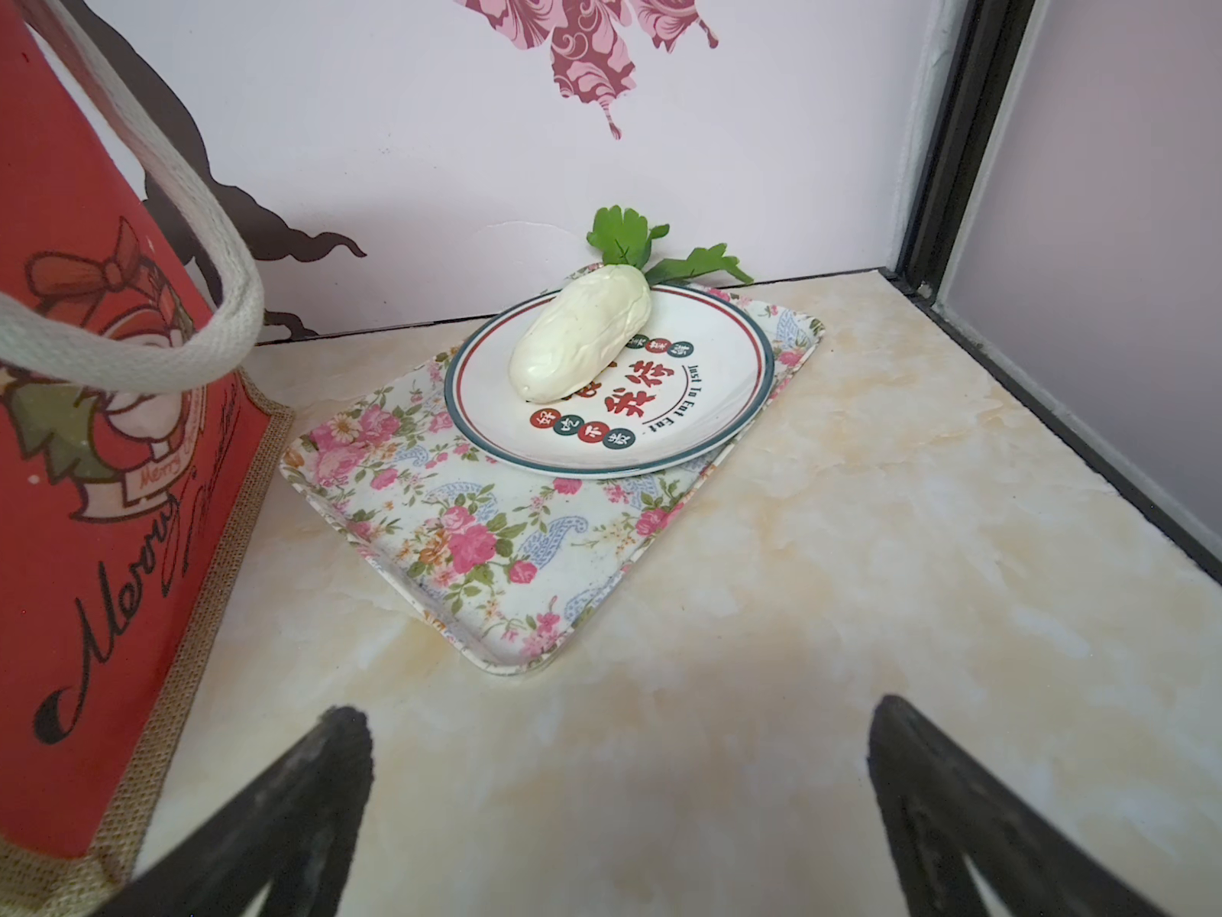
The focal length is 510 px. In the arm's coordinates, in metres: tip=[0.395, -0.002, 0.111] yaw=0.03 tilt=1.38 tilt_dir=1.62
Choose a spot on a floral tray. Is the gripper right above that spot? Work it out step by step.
Floral tray: at (508, 549)
Spot straight below the gripper: (648, 903)
Error right in the image ≈ -0.063 m
Error up in the image ≈ 0.124 m
Image right, in the arm's axes = (cos(yaw), sin(yaw)) = (cos(0.03), sin(0.03)) = (1.000, 0.030)
Image up, in the arm's axes = (-sin(yaw), cos(yaw)) = (-0.030, 1.000)
Move = error right × image right + error up × image up = -0.063 × (1.000, 0.030) + 0.124 × (-0.030, 1.000) = (-0.067, 0.122) m
Target = tip + move = (0.395, -0.002) + (-0.067, 0.122) = (0.328, 0.120) m
Length of the move = √((-0.067)² + 0.122²) = 0.139 m
Lined up (within 0.02 m)? 0.139 ≥ 0.02, so no
